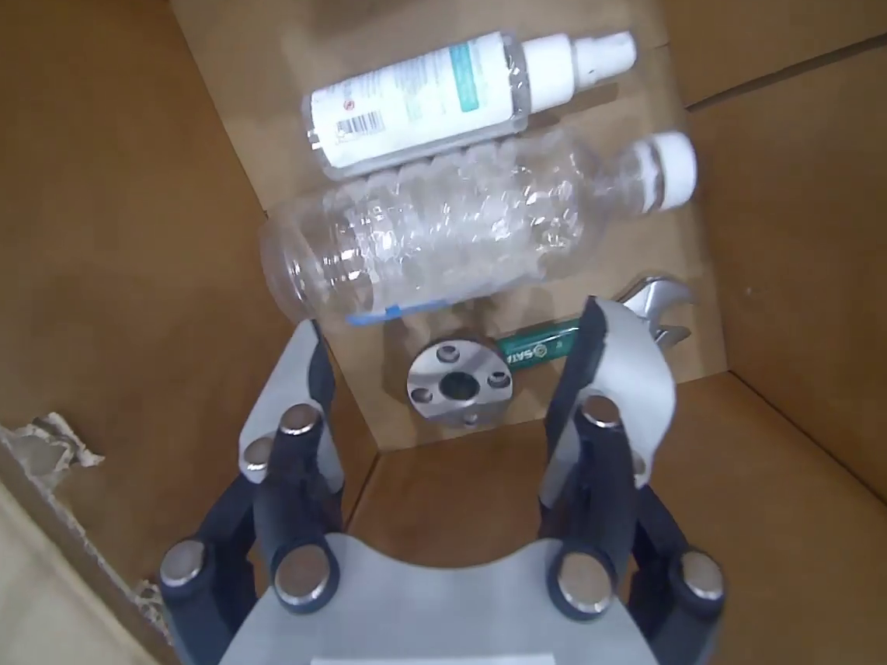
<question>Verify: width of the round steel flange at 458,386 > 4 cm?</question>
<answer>yep</answer>
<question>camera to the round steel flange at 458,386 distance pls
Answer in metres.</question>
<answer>Roughly 0.199 m from the viewpoint.</answer>
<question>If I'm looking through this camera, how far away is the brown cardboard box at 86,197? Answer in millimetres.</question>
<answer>About 121 mm.</answer>
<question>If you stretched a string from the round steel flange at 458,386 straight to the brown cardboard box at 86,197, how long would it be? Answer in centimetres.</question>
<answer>I'd say 16.8 cm.</answer>
